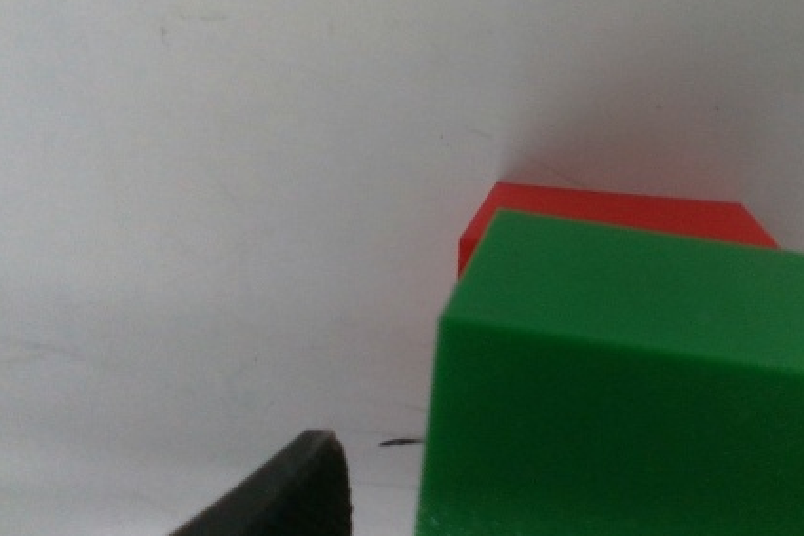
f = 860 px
How far away along the pointing direction is the red cube at (656, 213) from the gripper fingertips? Answer: I'd say 5.0 cm.
Hey, is the green cube at (694, 430) within 4 cm of your fingertips right now? Return a boolean. Answer: false
How should I move, left or right, to get my gripper in line with the red cube at (656, 213)? Answer: I'm going with right.
